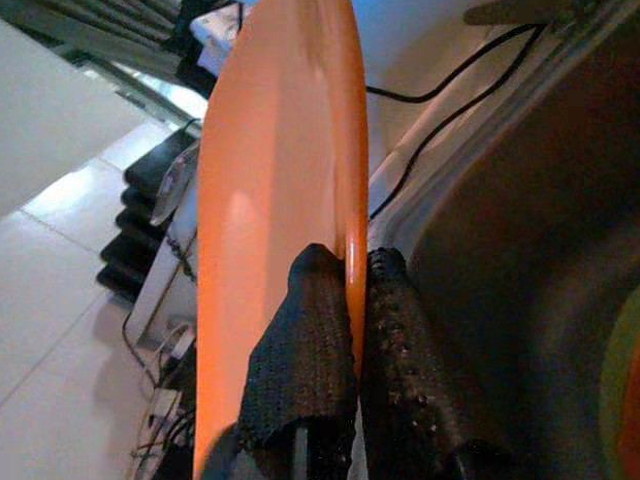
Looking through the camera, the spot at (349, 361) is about 6.3 cm away.
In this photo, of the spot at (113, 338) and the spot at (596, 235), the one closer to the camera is the spot at (596, 235).
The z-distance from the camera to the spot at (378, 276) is 7.9 cm.
